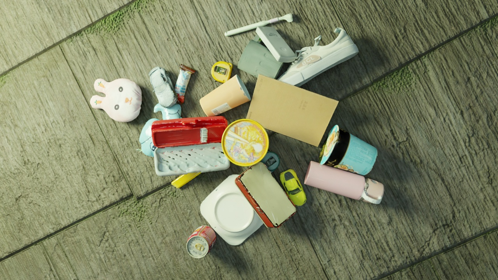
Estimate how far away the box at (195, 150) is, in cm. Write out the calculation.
Edges: (153, 159), (229, 160)
Real size parallel to the image plane ≈ 20.3 cm
Apparent size = √((229 - 153)² + (160 - 159)²) = 76 px
Focal length ≈ 360 px
Distance = focal length × real size / apparent size = 360 × 20.3 / 76 = 96.2 cm
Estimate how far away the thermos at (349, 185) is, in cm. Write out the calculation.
Edges: (306, 171), (383, 195)
Real size parallel to the image plane ≈ 20.9 cm
Apparent size = √((383 - 306)² + (195 - 171)²) = 81 px
Distance = focal length × real size / apparent size = 360 × 20.9 / 81 = 92.9 cm
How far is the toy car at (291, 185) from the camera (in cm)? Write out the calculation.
Edges: (285, 170), (301, 205)
Real size parallel to the image plane ≈ 10.5 cm
Apparent size = √((301 - 285)² + (205 - 170)²) = 38 px
Distance = focal length × real size / apparent size = 360 × 10.5 / 38 = 99.5 cm
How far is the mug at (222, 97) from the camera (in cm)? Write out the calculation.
Edges: (201, 108), (245, 86)
Real size parallel to the image plane ≈ 13.2 cm
Apparent size = √((245 - 201)² + (108 - 86)²) = 49 px
Distance = focal length × real size / apparent size = 360 × 13.2 / 49 = 97.0 cm
